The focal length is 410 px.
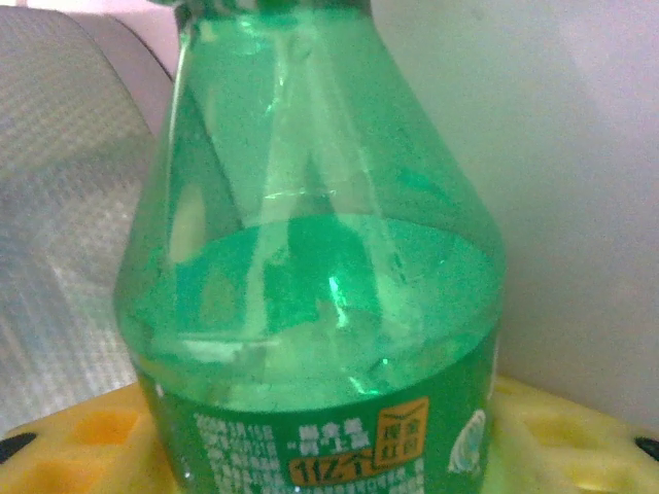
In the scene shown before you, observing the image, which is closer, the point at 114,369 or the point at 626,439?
the point at 626,439

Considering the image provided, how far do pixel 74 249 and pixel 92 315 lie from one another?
0.019m

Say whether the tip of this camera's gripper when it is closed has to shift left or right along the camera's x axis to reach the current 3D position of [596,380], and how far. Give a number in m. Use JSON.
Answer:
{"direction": "right", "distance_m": 0.047}

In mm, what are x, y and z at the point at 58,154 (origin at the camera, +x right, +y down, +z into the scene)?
(-75, -26, 111)

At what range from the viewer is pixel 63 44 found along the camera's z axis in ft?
0.421

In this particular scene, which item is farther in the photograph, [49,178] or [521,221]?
[49,178]

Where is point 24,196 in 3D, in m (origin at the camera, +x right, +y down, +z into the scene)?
(-0.079, -0.013, 0.105)

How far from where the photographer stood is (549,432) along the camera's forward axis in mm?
71

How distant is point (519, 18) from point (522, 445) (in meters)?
0.066

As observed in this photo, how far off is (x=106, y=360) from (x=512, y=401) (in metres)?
0.108

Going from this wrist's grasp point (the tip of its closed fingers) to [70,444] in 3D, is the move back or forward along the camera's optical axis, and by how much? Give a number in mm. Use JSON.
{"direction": "back", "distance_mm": 31}

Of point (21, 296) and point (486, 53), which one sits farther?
point (21, 296)

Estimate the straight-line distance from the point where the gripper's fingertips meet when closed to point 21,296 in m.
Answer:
0.083

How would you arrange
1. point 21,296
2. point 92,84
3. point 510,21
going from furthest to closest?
point 92,84 > point 21,296 > point 510,21

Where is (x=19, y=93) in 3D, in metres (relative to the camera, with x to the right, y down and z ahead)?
(-0.086, -0.043, 0.112)

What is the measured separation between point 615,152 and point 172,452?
8.1cm

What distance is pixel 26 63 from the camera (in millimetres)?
118

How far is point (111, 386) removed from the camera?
119 millimetres

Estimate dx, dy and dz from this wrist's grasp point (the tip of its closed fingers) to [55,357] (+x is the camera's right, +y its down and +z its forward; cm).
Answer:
(-7.5, -0.4, 1.4)

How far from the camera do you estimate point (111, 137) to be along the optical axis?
4.77 inches

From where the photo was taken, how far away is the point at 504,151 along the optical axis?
69 millimetres

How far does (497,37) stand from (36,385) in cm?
13.2

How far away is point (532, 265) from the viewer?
72mm

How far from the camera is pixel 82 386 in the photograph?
0.373ft

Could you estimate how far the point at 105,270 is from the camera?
116 mm

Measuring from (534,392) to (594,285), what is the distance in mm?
26

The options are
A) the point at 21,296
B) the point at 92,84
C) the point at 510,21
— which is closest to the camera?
the point at 510,21
